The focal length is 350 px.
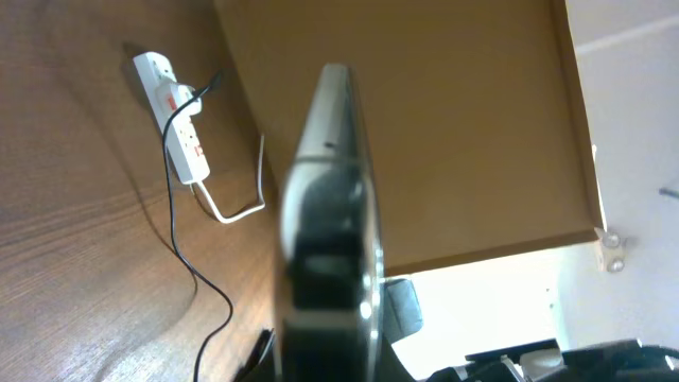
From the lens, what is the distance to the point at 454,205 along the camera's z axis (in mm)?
917

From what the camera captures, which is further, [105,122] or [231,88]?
[231,88]

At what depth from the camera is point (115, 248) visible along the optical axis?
0.395 m

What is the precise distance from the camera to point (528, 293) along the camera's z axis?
2641 millimetres

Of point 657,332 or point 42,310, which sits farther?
point 657,332

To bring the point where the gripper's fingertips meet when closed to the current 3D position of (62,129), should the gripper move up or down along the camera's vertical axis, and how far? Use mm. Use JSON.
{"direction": "up", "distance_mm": 101}

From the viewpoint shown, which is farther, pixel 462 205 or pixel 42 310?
pixel 462 205

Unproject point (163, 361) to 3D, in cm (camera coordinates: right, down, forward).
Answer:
(-21.7, 20.9, 41.9)

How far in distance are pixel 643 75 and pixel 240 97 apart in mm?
2472

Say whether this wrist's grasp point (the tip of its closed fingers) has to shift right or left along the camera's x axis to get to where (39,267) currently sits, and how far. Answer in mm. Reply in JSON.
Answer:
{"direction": "left", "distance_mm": 273}

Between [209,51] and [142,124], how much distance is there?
362mm

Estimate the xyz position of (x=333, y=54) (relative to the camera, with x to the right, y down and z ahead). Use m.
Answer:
(-0.017, -0.351, 0.881)

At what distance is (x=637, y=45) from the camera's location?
6.715 ft

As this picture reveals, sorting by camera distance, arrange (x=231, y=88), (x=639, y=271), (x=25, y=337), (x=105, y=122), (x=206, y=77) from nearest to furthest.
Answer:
(x=25, y=337) → (x=105, y=122) → (x=206, y=77) → (x=231, y=88) → (x=639, y=271)

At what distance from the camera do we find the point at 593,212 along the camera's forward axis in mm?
852

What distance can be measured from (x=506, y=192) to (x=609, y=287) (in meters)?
2.296

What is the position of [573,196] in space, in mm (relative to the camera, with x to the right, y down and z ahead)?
(591, 13, 865)

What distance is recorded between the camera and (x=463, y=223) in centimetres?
92.5

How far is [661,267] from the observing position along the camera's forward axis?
235.8 cm

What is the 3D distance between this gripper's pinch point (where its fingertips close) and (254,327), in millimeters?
618

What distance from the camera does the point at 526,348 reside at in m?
0.461

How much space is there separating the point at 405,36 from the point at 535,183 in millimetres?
492

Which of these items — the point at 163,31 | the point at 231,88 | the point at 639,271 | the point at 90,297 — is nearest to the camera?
the point at 90,297

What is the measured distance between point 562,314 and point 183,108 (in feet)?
9.960

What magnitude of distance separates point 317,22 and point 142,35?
45.0 cm

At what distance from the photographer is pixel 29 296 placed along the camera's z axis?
296 millimetres

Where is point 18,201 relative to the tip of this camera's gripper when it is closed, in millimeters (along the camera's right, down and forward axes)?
(-290, -25, 213)
